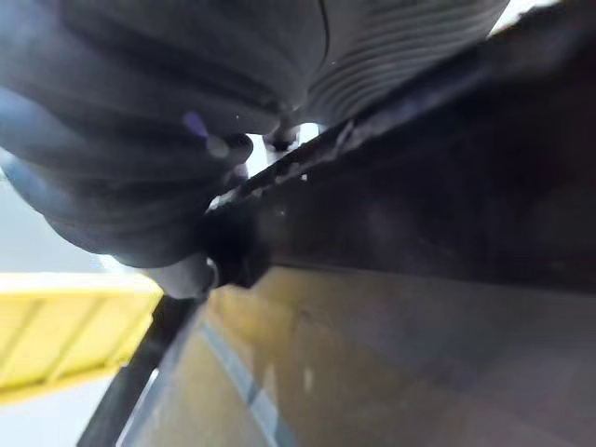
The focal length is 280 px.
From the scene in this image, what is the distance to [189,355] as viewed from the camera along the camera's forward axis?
0.323ft

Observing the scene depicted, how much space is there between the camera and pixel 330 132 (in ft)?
0.201

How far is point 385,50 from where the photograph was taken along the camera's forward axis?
58 millimetres

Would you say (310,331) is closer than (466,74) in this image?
No

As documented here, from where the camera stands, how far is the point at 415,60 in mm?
63

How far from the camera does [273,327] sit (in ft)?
0.251

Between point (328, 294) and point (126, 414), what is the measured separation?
0.346 feet

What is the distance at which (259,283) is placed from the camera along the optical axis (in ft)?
0.275

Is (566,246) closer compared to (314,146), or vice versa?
(566,246)

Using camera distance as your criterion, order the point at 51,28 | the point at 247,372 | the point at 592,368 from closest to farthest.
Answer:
the point at 51,28 < the point at 592,368 < the point at 247,372

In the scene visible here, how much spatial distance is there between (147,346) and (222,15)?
11.7 cm

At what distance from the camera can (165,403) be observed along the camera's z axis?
0.100 m

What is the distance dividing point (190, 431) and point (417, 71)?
11.4 centimetres

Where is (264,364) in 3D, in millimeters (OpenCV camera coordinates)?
(-7, 34, 74)

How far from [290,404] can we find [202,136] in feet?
0.194

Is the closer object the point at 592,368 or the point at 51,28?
the point at 51,28

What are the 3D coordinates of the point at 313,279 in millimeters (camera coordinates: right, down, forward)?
(6, 12, 72)

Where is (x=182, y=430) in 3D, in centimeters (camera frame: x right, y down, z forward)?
(-3.4, 6.1, 8.8)

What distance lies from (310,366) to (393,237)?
0.113 feet

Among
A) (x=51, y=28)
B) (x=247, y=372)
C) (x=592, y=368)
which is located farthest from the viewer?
(x=247, y=372)

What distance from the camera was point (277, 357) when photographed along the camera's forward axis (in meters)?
0.072

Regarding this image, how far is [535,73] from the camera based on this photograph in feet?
0.134
